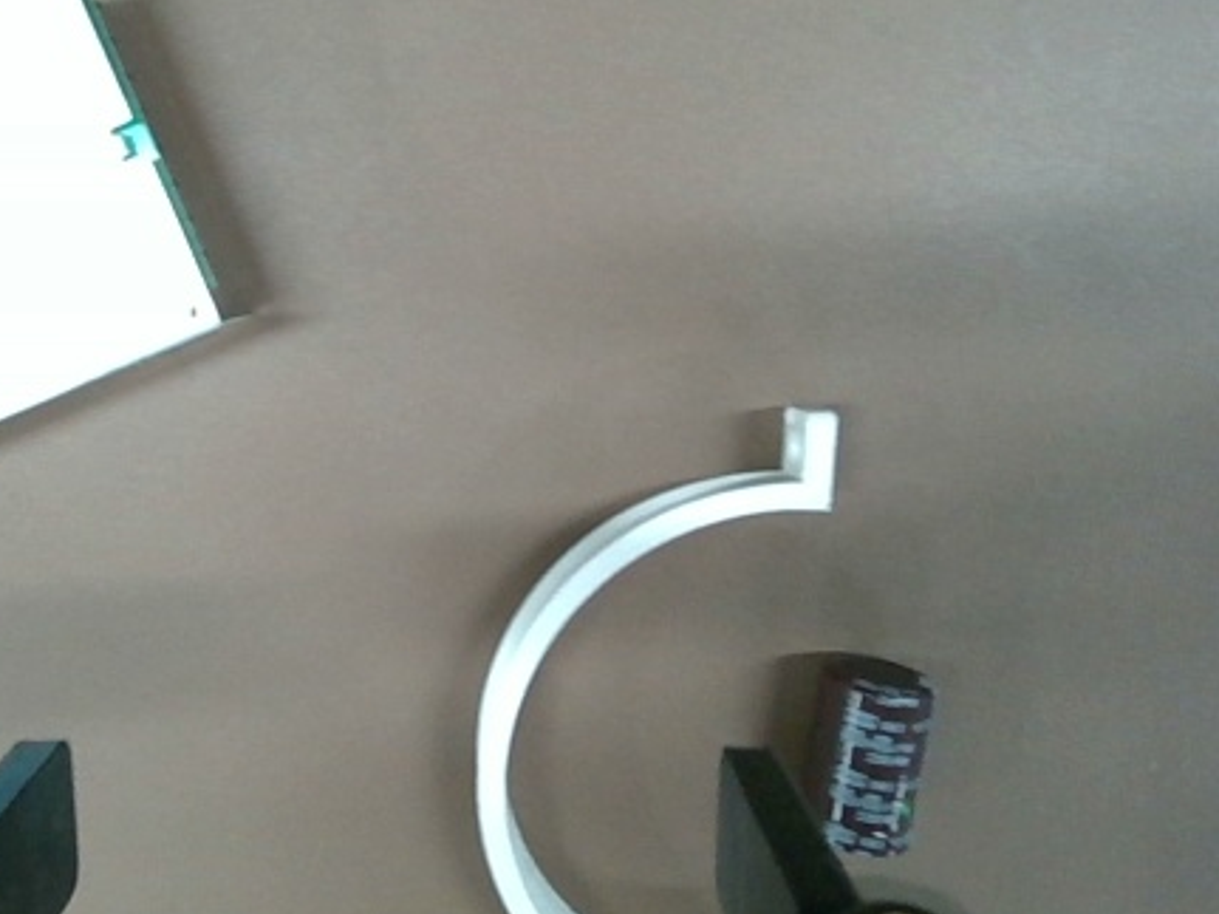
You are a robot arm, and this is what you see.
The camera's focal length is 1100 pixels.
Between saying the dark brown capacitor is on the photo's right and saying it is on the photo's left, which is accurate, the second or the first?

the first

Which way, left or right, should the robot turn its wrist to bring the dark brown capacitor to the middle of the picture?

right

